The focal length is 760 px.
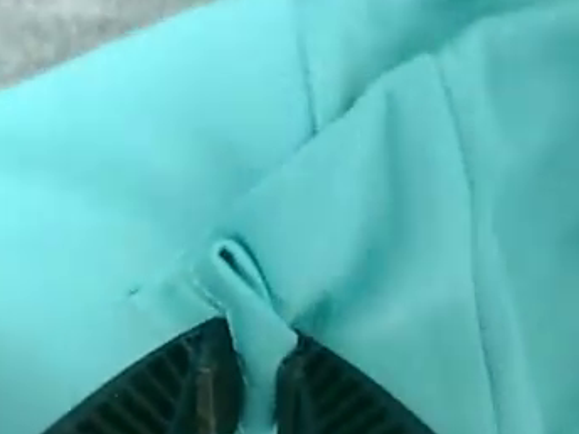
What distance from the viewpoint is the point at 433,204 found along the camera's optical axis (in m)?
0.124

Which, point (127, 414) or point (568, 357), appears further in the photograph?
point (568, 357)

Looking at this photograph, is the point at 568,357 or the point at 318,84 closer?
the point at 318,84

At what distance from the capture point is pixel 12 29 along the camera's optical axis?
0.115 meters

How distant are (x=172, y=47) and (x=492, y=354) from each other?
7.9cm

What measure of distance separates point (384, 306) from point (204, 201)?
37 millimetres

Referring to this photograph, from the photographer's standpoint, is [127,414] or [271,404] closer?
[127,414]

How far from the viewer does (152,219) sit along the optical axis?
4.95 inches

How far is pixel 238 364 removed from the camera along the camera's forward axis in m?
0.129

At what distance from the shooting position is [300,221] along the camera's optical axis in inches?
4.92

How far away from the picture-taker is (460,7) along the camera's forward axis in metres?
0.110

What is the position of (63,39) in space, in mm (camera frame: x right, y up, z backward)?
(-34, 27, -116)

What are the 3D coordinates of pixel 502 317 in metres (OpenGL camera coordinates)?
(0.038, -0.018, -0.136)

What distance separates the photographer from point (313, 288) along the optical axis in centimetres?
13.0

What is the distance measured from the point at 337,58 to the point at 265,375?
56 millimetres

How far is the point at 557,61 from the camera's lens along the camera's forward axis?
113mm

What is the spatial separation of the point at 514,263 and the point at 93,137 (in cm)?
7.4

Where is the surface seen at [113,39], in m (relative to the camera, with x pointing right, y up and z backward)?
(-0.026, 0.027, -0.115)

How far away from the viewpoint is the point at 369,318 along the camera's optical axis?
13.4 cm

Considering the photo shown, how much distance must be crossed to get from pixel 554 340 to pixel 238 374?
58mm

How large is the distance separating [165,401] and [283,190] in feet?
0.124
